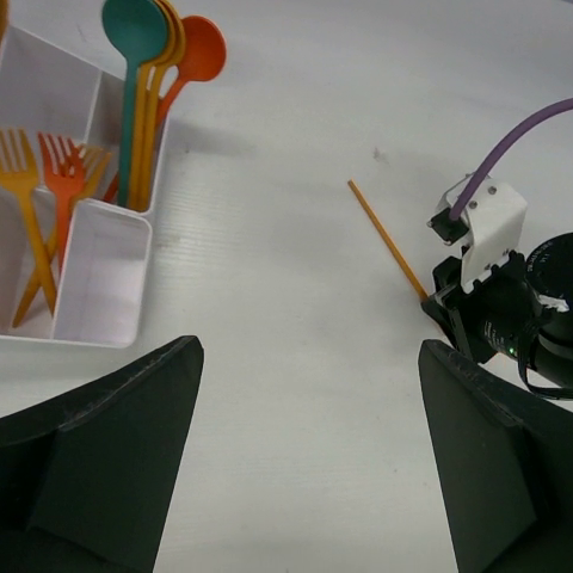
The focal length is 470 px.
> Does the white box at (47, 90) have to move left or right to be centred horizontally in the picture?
Right
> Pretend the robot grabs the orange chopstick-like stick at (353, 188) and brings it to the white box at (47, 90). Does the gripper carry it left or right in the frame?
Left
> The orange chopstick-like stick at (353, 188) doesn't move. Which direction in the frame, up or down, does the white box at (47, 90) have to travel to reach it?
Down
